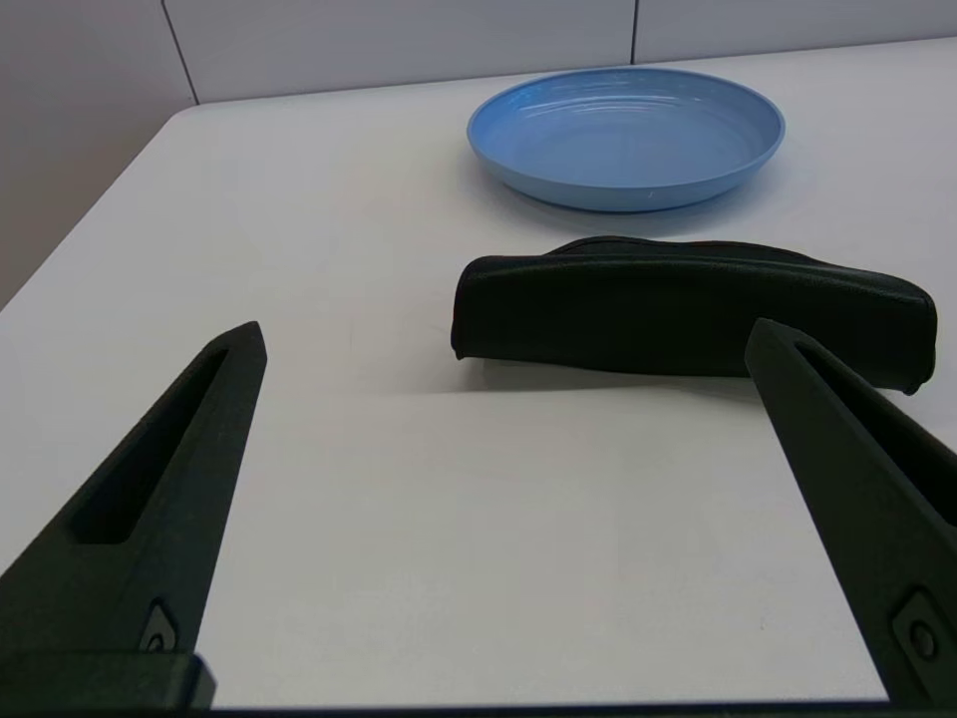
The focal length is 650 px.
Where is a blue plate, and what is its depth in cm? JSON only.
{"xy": [626, 140], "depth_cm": 44.6}
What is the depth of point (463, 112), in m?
0.525
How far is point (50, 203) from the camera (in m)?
0.655
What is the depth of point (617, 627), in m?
0.198
